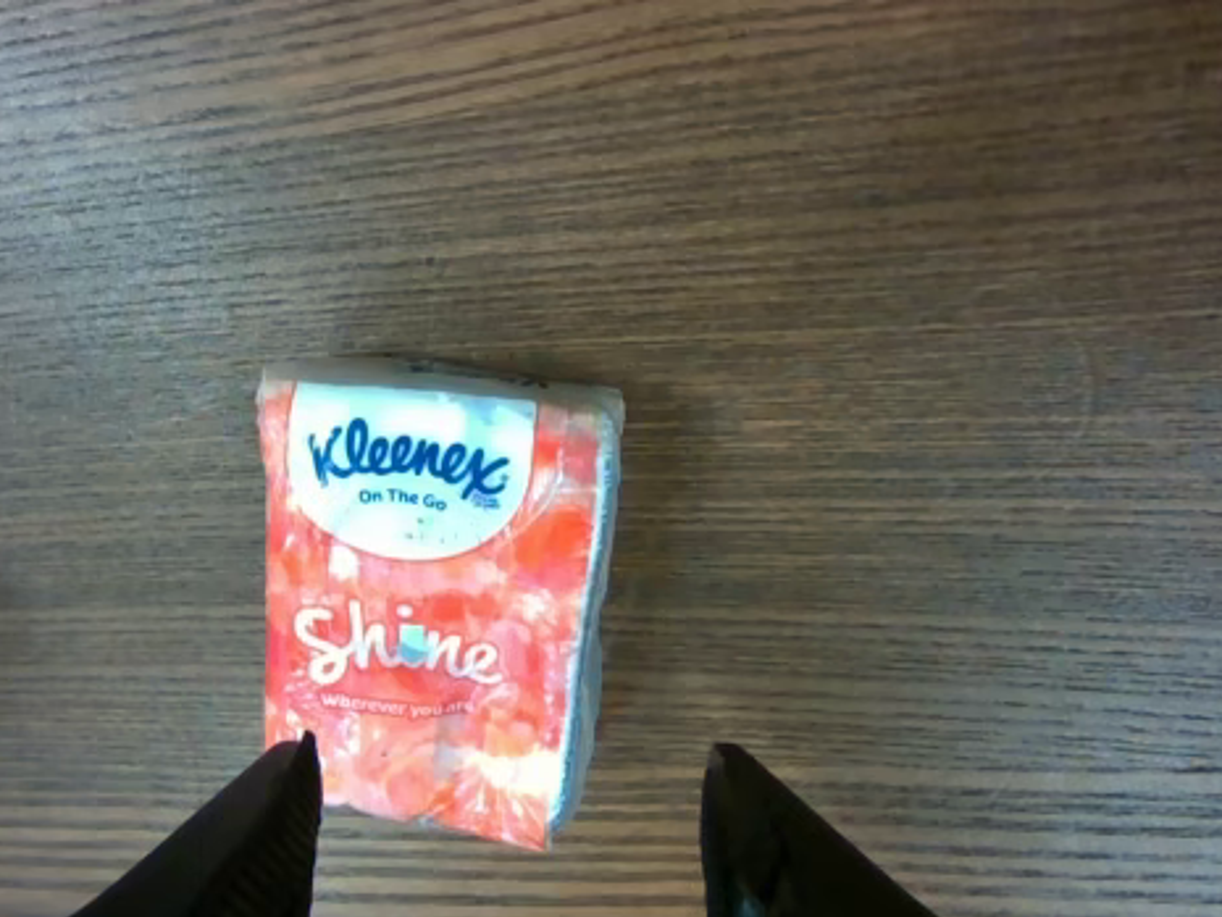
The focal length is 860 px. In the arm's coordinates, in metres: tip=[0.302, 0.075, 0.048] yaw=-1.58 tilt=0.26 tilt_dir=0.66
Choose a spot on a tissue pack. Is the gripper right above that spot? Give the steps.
Tissue pack: at (440, 603)
Spot straight below the gripper: (545, 653)
Error right in the image ≈ -0.016 m
Error up in the image ≈ 0.007 m
Image right, in the arm's axes = (cos(yaw), sin(yaw)) = (cos(-1.58), sin(-1.58)) = (-0.009, -1.000)
Image up, in the arm's axes = (-sin(yaw), cos(yaw)) = (1.000, -0.009)
Move = error right × image right + error up × image up = -0.016 × (-0.009, -1.000) + 0.007 × (1.000, -0.009) = (0.007, 0.016) m
New position = tip + move = (0.302, 0.075) + (0.007, 0.016) = (0.309, 0.091) m
Length of the move = √(0.007² + 0.016²) = 0.017 m
Lined up (within 0.02 m)? 0.017 < 0.02, so yes
